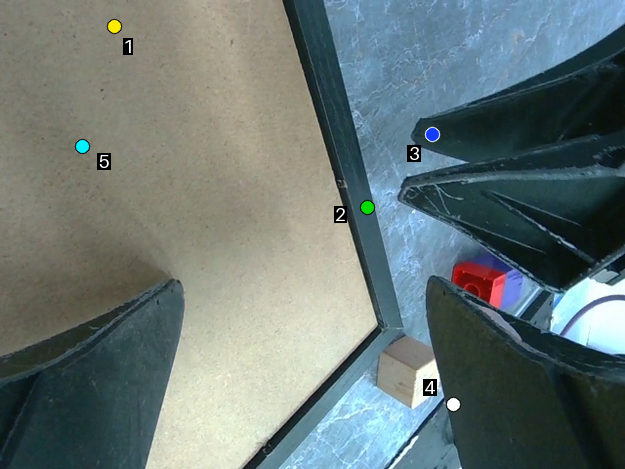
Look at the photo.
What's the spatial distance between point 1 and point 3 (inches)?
5.8 inches
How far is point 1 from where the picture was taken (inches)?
5.0 inches
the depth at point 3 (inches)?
8.3 inches
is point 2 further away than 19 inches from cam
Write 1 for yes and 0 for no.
0
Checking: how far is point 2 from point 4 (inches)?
4.7 inches
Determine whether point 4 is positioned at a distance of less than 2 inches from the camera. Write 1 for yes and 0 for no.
0
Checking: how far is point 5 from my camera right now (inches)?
5.1 inches
